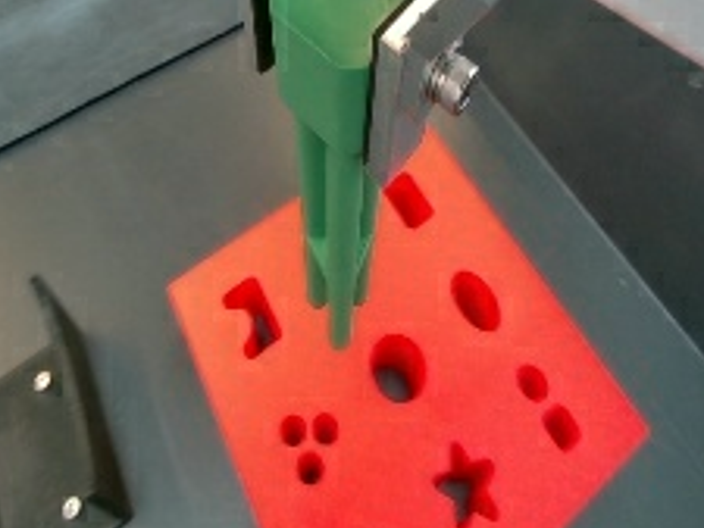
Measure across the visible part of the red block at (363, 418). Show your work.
Actual size ≈ 22.8 cm
Edges: (248, 499), (548, 289)
Size in pixels = √((548 - 248)² + (499 - 289)²) = 366 px
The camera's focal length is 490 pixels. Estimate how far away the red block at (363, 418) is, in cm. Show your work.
Depth = focal length × actual size / size in pixels = 490 × 22.8 / 366 = 30.5 cm
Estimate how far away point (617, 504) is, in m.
0.328
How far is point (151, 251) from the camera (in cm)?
41.2
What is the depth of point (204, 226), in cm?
42.3
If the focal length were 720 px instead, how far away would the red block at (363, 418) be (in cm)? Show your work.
Depth = focal length × actual size / size in pixels = 720 × 22.8 / 366 = 44.9 cm
